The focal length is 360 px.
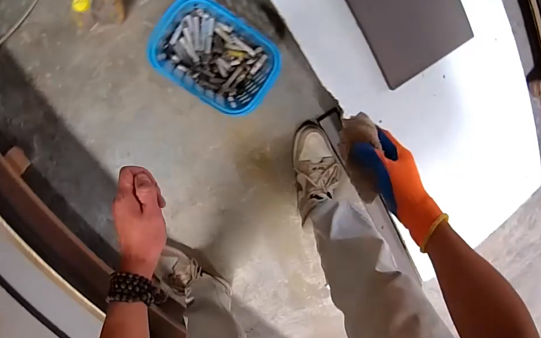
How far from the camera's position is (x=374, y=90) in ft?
2.481

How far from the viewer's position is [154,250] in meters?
0.420

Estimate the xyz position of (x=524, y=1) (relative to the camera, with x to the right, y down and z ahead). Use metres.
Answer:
(0.791, -0.521, 0.801)

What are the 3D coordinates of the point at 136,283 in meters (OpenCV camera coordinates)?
(-0.163, 0.140, 0.393)

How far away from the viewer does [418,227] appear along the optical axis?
1.506ft

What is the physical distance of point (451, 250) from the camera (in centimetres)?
40.4

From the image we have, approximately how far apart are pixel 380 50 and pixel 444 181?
0.417 meters

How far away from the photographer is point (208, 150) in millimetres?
845

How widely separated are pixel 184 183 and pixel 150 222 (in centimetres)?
46.3

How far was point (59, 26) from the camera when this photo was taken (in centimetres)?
65.7

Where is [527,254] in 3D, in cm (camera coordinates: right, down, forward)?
(122.2, 41.2, 132.1)

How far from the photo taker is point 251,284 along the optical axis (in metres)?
1.004

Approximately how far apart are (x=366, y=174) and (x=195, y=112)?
0.454 metres

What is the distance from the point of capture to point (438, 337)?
0.437 m

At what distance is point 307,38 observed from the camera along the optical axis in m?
0.692

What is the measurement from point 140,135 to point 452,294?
724mm

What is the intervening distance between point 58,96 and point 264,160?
0.543 m

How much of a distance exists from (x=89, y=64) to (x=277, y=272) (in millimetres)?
765
